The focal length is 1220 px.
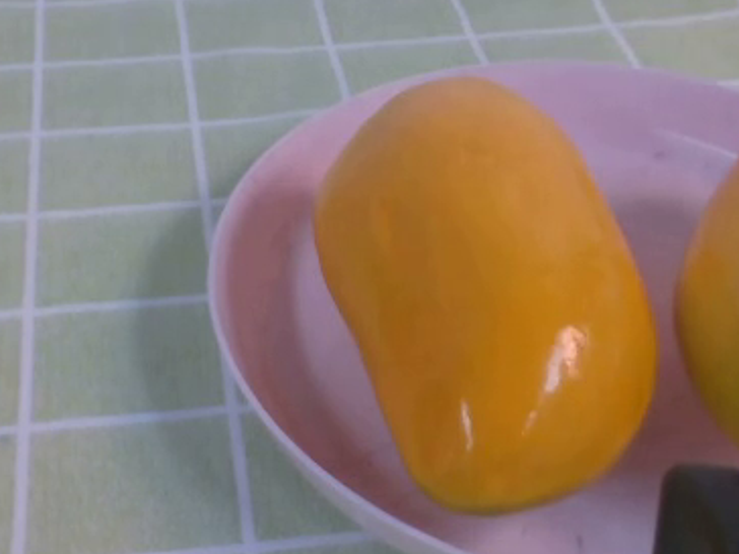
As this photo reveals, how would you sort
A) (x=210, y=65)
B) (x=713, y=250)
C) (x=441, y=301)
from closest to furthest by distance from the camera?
(x=441, y=301), (x=713, y=250), (x=210, y=65)

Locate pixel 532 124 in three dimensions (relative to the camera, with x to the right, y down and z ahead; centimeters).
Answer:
(3.6, -3.4, 27.9)

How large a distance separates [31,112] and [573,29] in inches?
7.21

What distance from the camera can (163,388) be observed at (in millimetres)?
290

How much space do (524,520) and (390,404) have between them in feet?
0.14

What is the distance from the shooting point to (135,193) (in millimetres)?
347

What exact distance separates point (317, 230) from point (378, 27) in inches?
6.33

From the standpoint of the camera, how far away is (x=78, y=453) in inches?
10.77

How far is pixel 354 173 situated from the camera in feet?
0.90

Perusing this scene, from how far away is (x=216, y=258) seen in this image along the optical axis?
0.960 ft

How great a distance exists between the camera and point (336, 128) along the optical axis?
341 mm

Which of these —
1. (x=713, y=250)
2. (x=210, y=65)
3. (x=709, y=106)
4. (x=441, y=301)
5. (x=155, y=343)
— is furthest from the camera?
(x=210, y=65)

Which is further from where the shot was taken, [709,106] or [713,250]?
[709,106]

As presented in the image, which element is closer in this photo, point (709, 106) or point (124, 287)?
point (124, 287)

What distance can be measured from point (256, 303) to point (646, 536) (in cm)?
10.6

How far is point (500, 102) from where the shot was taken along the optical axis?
28.2cm

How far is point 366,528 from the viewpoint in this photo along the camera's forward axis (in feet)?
0.81

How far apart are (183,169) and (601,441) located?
0.553 feet

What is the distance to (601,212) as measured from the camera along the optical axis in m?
0.27

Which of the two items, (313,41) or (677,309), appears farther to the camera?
(313,41)

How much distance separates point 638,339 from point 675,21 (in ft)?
0.71

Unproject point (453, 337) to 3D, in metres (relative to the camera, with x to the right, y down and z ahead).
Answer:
(0.016, 0.012, 0.234)

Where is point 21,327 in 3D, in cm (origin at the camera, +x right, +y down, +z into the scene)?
(-8.8, 1.3, 30.4)
